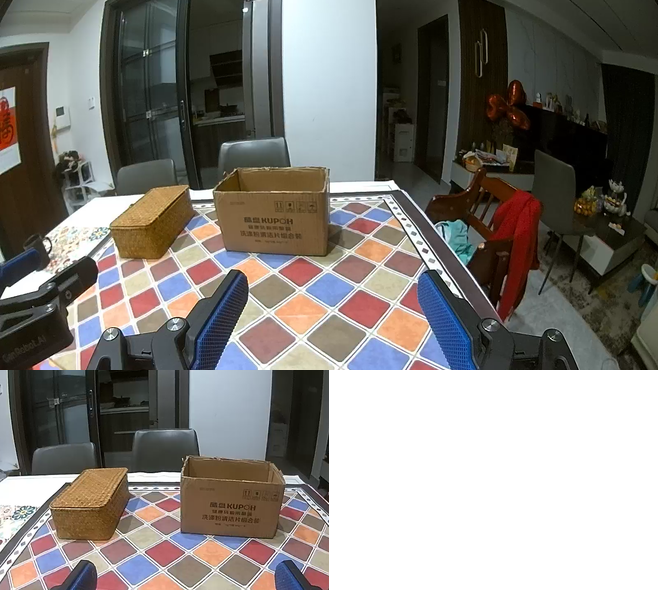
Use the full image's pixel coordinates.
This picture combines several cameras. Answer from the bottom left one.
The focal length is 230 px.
true width of the open cardboard box near x=231, y=496: 0.23 m
